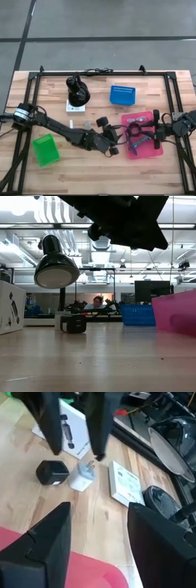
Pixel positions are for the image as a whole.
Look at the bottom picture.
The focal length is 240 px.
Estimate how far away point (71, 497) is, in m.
0.398
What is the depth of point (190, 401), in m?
3.859
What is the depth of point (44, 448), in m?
0.450
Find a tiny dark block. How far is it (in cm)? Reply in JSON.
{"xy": [52, 472], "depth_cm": 36.3}
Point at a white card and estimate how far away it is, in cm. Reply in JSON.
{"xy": [125, 483], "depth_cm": 51.1}
